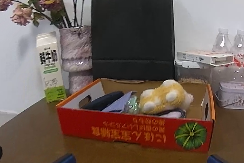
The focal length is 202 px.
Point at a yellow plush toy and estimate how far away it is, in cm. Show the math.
Pixel: (163, 97)
Endpoints: (163, 81), (167, 110)
Apparent size = sqrt((167 - 163)**2 + (110 - 81)**2) = 29 px
Actual size ~ 6.1 cm
Depth = focal length * actual size / apparent size = 202 * 6.1 / 29 = 42.5 cm
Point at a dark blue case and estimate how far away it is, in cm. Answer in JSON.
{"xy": [102, 101], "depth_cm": 48.2}
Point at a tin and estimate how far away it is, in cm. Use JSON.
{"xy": [236, 94], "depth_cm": 52.4}
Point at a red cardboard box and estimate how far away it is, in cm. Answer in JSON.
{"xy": [136, 130], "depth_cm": 37.8}
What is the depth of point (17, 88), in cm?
87.5
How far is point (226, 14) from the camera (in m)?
0.56
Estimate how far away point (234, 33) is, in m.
0.58
